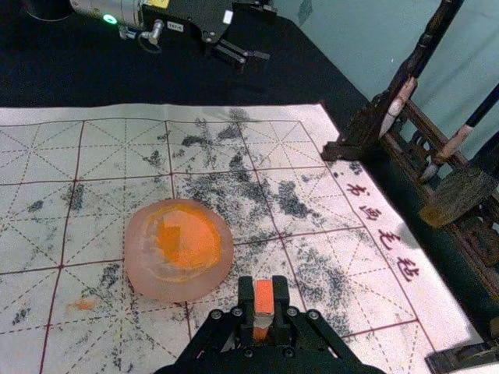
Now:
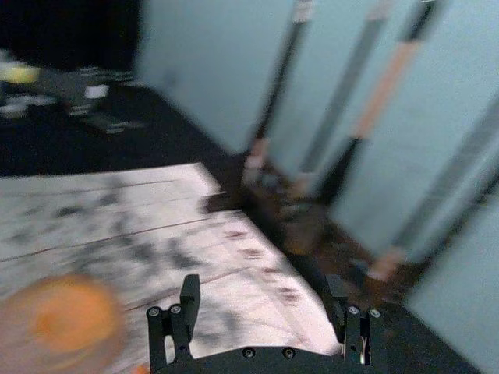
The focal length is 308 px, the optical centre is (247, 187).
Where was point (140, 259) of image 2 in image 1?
[255, 197]
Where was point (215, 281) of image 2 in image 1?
[325, 234]
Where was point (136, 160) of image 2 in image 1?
[260, 95]
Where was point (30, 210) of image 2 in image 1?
[163, 135]
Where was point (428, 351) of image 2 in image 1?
out of view
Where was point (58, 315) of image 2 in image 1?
[178, 234]
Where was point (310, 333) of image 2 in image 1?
[426, 316]
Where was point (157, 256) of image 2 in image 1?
[272, 197]
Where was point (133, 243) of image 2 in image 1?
[250, 180]
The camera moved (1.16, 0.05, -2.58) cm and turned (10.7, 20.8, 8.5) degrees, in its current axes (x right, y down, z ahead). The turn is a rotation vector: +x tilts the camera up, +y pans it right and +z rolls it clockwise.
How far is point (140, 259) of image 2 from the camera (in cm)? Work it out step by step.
Same point in image 1: (255, 197)
Lens distortion: small
With the camera's turn undone = (255, 197) rotated by (-10.7, -20.8, -8.5) degrees = (144, 266)
Disparity in y = 266 − 259 = 7 px, too small to triangulate
Depth ≈ 34.5 cm
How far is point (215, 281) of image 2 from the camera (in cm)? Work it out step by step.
Same point in image 1: (325, 234)
Lens distortion: small
With the camera's turn undone = (325, 234) rotated by (-10.7, -20.8, -8.5) degrees = (223, 289)
Disparity in x = 223 − 215 = 8 px, too small to triangulate
Depth ≈ 34.6 cm
